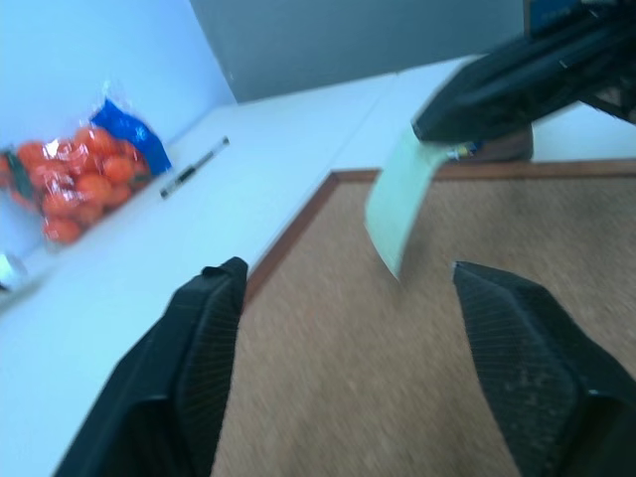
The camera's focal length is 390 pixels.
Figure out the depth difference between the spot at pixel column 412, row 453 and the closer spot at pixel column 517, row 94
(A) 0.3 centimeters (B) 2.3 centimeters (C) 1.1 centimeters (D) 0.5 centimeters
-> (B)
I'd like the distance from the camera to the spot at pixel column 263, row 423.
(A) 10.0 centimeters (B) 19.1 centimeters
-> (B)
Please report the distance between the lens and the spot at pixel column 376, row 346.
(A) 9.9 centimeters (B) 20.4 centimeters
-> (B)
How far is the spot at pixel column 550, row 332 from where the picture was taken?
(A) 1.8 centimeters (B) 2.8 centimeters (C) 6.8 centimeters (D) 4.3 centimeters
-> (C)
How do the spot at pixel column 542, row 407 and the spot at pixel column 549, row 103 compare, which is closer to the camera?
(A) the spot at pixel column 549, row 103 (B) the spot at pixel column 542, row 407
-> (B)
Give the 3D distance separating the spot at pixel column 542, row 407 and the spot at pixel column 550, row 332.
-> 1.3 centimeters
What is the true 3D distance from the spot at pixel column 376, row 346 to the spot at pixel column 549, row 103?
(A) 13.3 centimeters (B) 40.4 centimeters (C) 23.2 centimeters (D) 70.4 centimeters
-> (A)
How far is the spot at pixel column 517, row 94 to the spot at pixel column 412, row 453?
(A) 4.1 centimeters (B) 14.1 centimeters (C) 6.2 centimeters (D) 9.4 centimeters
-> (B)
